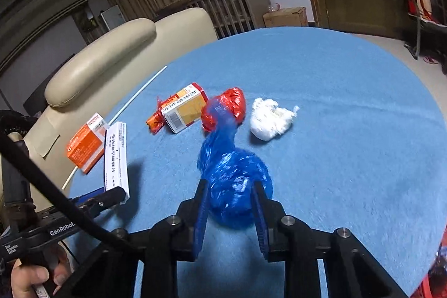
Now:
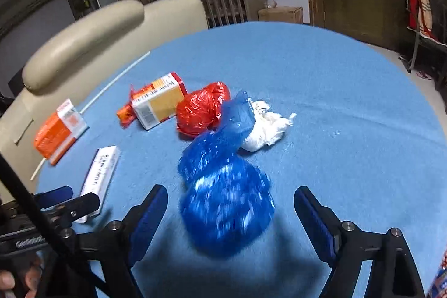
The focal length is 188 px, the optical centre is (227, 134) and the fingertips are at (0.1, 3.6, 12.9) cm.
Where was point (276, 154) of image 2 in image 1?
[286, 141]
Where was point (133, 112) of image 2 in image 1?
[161, 120]
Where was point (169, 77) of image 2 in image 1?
[191, 87]
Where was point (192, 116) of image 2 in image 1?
[214, 117]
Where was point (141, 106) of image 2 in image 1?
[169, 113]
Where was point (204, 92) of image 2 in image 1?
[223, 96]
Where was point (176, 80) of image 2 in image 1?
[197, 89]
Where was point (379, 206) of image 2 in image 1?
[379, 179]
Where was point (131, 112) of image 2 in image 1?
[159, 120]
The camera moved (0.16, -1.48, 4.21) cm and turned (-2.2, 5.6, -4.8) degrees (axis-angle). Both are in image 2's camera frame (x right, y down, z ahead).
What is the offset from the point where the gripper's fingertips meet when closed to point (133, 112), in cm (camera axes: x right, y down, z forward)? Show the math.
Match in image 1: (161, 120)
Lens distortion: too large to triangulate
Estimated depth ≈ 30.0 cm
Right of the camera ≈ -16.6 cm
Down from the camera ≈ -3.7 cm
From the fingertips = (right, down, depth) - fingertips = (-16.6, -3.7, 30.0) - (0.1, 3.6, 12.9) = (-16.7, -7.3, 17.1) cm
Would closing now pinch that exact spot? no
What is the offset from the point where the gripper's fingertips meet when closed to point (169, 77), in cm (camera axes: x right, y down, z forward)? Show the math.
Match in image 1: (191, 87)
Lens distortion: small
Corrected for the turn = (191, 87) rotated by (2.2, -5.6, 4.8) degrees = (176, 74)
Parallax in x = 176 - 169 = 7 px, too small to triangulate
Estimated depth ≈ 28.2 cm
Right of the camera ≈ -9.3 cm
Down from the camera ≈ -9.1 cm
From the fingertips = (right, down, depth) - fingertips = (-9.3, -9.1, 28.2) - (0.1, 3.6, 12.9) = (-9.4, -12.7, 15.3) cm
Would closing now pinch that exact spot? no
